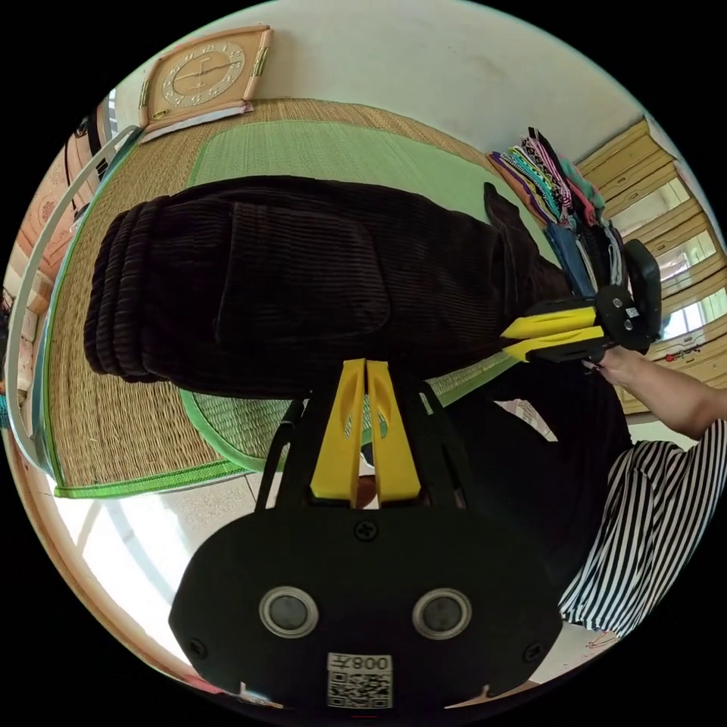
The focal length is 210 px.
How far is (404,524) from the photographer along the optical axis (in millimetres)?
49

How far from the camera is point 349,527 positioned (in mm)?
48

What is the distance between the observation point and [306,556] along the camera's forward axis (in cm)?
4.1

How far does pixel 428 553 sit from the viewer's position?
42mm

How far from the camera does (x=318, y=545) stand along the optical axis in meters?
0.044

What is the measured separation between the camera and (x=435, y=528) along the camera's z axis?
4.7 cm
